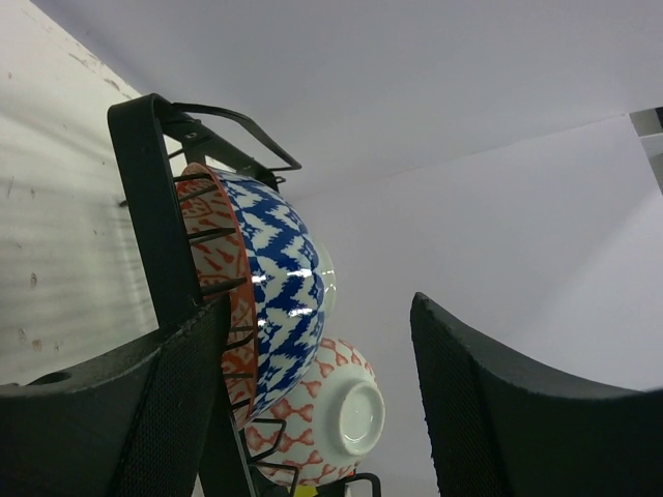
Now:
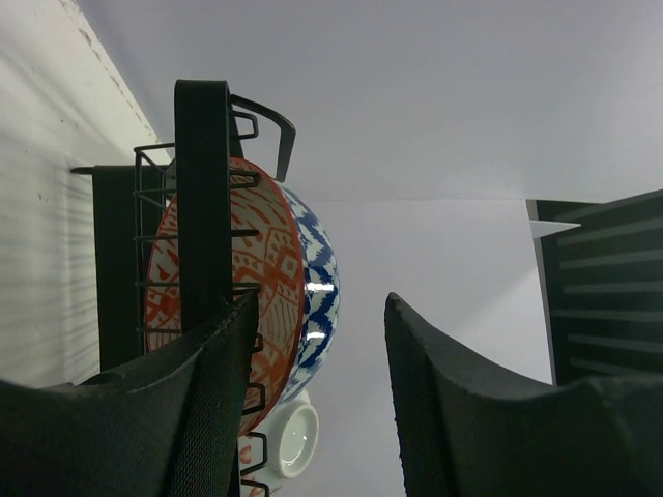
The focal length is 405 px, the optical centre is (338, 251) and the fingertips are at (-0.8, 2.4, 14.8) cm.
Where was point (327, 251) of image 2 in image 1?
[289, 234]
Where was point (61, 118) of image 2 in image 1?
[102, 162]
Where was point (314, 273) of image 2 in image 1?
[266, 260]
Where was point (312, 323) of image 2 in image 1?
[273, 310]
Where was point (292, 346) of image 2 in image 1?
[253, 336]
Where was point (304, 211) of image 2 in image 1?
[256, 199]
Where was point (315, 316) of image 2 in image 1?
[275, 302]
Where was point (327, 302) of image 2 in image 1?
[292, 286]
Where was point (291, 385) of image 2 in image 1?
[271, 373]
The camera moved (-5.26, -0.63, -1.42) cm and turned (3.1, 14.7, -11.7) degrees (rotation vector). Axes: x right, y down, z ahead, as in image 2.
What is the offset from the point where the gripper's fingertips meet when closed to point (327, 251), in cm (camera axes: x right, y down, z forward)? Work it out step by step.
Match in image 1: (289, 234)
Lens distortion: small
With the camera's turn undone = (289, 234) rotated by (-3.1, -14.7, 11.7) degrees = (181, 234)
Parallax in x = 181 - 327 = -146 px
Pixels from centre = 181 - 338 = -157 px
Depth = (focal length · move right - pixels from centre · move ahead) / parallax = (405 · (-5.26) - (-157) · (-1.42)) / (-146) = (-2130.3 - 222.94) / (-146) = -2353.24 / (-146) = 16.1 cm
Right of the camera = (x - centre x) · depth / focal length = (327 - 338) · 16.1 / 405 = -0.4 cm
Down from the camera = (y - centre y) · depth / focal length = (251 - 251) · 16.1 / 405 = 0.0 cm
From the fingertips = (right, down, depth) - fingertips = (-0.4, 0.0, 16.1) - (-0.8, 2.4, 14.8) = (0.4, -2.4, 1.3) cm
Between the fingers? no
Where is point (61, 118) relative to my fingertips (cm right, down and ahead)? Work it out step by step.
Match in image 1: (102, 162)
Lens distortion: small
With the camera's turn undone = (102, 162) rotated by (-3.1, -14.7, 11.7) degrees = (-32, 102)
Parallax in x = -32 - 61 = -93 px
Pixels from centre = -32 - 338 = -370 px
Depth = (focal length · move right - pixels from centre · move ahead) / parallax = (405 · (-5.26) - (-370) · (-1.42)) / (-93) = (-2130.3 - 525.4) / (-93) = -2655.7 / (-93) = 28.6 cm
Right of the camera ≈ -19.8 cm
Down from the camera ≈ -9.5 cm
From the fingertips = (right, down, depth) - fingertips = (-19.8, -9.5, 28.6) - (-0.8, 2.4, 14.8) = (-19.0, -11.9, 13.8) cm
Between the fingers? no
